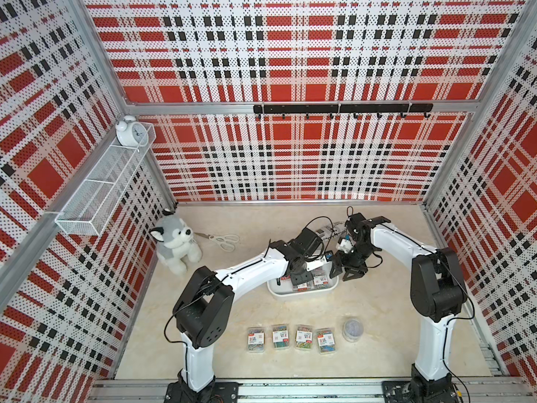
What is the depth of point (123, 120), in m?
0.814
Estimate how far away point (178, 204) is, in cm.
127.2
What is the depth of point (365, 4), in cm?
71.8
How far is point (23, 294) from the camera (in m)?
0.575
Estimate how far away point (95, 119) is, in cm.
79.7
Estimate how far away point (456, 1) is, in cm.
71.6
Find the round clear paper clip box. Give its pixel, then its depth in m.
(353, 327), 0.846 m
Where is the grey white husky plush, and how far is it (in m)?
(177, 248), 0.936 m
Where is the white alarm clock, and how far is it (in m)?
(129, 132), 0.810 m
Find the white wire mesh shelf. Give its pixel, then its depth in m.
(88, 210), 0.698 m
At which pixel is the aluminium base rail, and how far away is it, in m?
(313, 395), 0.762 m
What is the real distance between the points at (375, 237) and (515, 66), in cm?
67.9
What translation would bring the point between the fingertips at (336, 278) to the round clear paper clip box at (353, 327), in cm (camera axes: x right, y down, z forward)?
3.7, 14.0, -8.6
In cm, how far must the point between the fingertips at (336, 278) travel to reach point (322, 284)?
5.4
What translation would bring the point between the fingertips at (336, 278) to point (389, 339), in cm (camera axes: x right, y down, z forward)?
15.6, 18.2, -7.1
